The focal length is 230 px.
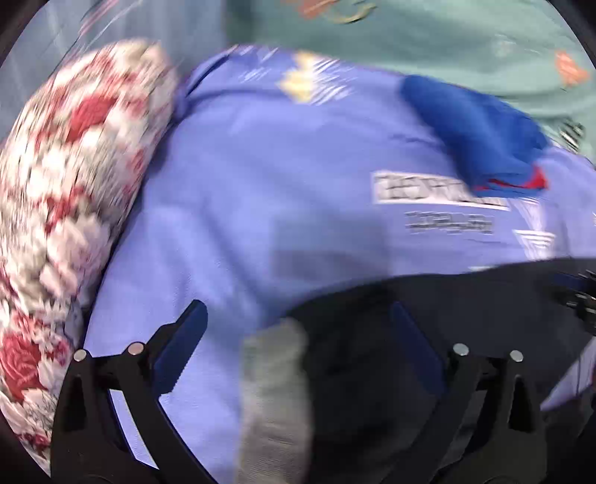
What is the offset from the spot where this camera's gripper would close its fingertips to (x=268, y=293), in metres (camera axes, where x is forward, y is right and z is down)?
(0.038, -0.022, 0.008)

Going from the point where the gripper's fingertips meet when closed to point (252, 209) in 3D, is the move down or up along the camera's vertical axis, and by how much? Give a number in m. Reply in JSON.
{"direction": "up", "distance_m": 0.059}

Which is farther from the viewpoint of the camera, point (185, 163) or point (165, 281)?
point (185, 163)

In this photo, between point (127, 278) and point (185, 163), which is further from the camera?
point (185, 163)

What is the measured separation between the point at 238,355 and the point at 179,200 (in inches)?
6.48

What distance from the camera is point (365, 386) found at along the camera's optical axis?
0.413 ft

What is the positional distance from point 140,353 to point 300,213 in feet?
0.519

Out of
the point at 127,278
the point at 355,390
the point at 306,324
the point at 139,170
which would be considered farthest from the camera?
the point at 139,170

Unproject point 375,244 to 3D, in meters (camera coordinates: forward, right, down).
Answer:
(0.178, 0.063, 0.006)

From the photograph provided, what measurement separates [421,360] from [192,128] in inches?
13.25

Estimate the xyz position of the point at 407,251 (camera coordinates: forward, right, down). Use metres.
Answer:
(0.172, 0.090, 0.012)

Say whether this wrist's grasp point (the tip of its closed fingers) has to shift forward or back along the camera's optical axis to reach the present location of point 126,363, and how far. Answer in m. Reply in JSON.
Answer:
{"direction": "back", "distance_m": 0.077}

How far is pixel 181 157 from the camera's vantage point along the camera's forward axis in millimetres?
246

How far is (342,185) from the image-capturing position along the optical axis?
7.91 inches

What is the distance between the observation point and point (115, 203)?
19.8cm

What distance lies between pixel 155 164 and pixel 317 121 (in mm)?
219

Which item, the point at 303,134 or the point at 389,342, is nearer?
the point at 389,342

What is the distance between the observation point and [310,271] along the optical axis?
174 mm

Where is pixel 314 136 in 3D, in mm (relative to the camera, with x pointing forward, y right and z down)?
(228, 18, -108)

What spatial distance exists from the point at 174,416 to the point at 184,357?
4.79 inches

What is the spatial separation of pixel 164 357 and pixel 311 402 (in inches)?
4.35

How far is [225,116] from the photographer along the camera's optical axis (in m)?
0.256

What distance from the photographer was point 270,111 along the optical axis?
0.249 meters

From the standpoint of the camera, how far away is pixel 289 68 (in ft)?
0.884

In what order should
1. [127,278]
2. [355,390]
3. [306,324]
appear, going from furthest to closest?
1. [127,278]
2. [306,324]
3. [355,390]

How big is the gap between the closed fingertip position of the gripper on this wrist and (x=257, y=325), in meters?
0.046

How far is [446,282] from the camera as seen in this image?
0.154 metres
